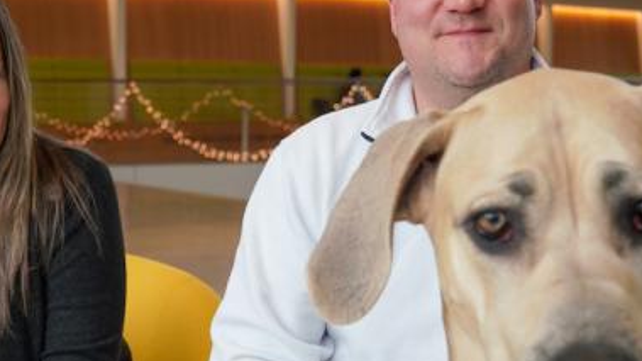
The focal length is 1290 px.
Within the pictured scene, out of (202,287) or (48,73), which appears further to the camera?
(48,73)

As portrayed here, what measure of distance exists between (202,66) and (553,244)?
1832 cm

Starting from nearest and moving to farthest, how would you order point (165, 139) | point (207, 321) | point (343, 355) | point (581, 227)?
point (581, 227)
point (343, 355)
point (207, 321)
point (165, 139)

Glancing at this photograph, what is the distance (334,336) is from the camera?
79.5 inches

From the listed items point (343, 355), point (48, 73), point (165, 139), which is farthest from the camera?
point (48, 73)

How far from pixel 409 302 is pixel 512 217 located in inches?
27.6

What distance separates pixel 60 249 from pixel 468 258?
3.59 ft

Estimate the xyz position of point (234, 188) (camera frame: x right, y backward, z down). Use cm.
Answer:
(-97, -1453, 10)

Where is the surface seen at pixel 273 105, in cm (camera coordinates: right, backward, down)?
(-56, -1547, -88)

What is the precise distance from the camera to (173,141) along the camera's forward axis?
14.6 metres

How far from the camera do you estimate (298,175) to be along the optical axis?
6.77 ft

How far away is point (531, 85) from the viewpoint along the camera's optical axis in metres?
1.33

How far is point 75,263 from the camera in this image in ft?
7.22

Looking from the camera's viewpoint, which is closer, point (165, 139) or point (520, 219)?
point (520, 219)

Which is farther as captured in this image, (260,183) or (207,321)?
(207,321)

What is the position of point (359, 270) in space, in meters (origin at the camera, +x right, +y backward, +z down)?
(0.04, -1.37, 0.10)

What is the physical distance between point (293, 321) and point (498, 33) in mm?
566

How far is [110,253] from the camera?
225 cm

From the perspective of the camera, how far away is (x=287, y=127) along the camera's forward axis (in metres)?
15.5

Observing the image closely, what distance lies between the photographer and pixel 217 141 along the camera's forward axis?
48.7 ft

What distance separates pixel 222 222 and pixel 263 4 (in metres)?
10.3

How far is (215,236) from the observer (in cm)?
887
